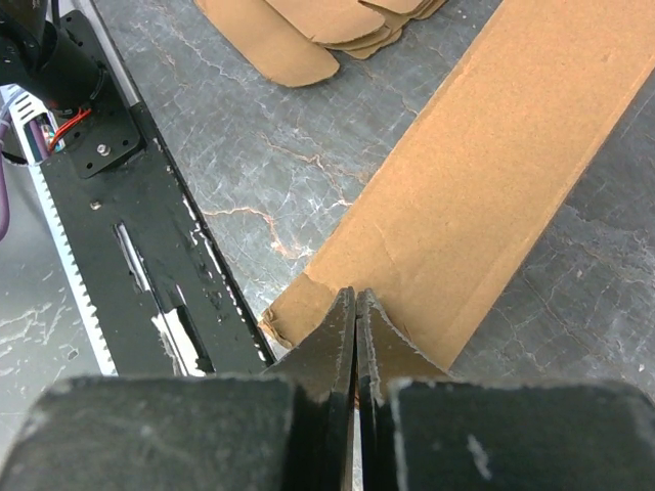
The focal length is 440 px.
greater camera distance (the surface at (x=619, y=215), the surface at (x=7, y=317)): surface at (x=7, y=317)
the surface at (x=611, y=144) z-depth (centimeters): 32.3
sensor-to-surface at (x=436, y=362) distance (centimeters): 14.3
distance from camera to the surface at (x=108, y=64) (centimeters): 46.3
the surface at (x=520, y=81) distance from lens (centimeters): 15.9
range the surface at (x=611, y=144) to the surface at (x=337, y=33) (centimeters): 24.5
